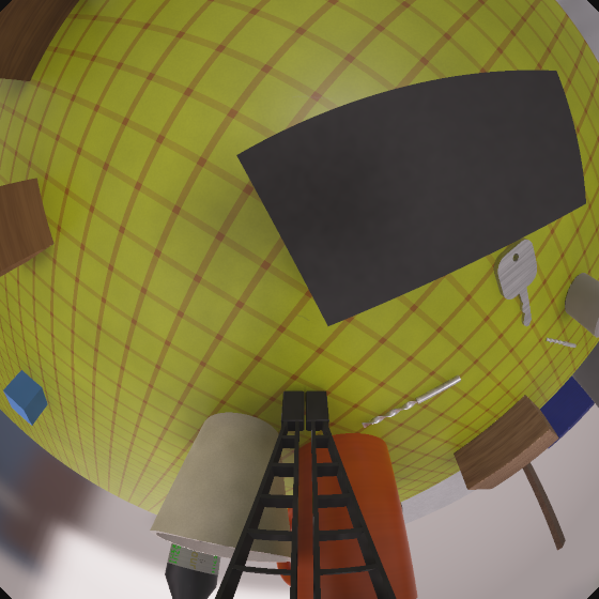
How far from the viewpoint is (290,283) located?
9.7 cm

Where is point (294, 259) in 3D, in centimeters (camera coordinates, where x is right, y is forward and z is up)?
(-0.1, 5.7, 0.9)

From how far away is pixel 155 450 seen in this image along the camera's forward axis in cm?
16.4

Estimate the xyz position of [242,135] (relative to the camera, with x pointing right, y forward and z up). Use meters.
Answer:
(-0.019, 0.072, 0.054)

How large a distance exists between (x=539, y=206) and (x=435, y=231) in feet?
0.125

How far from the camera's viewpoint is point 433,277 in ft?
0.191

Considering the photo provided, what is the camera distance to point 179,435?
0.487ft

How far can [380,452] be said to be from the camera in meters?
0.132

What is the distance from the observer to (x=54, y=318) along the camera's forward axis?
10.7cm

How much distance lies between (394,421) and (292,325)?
9.2 cm

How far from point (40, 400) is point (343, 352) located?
0.275m

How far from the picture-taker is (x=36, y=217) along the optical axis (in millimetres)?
74

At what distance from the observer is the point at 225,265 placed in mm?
93

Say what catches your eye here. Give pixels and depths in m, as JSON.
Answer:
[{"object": "mug", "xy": [378, 515], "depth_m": 0.093}, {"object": "cylinder", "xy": [584, 302], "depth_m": 0.081}, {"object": "cup", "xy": [225, 491], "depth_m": 0.084}, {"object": "cube", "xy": [27, 225], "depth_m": 0.068}, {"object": "block", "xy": [417, 182], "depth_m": 0.048}, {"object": "key", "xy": [517, 274], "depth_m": 0.089}]
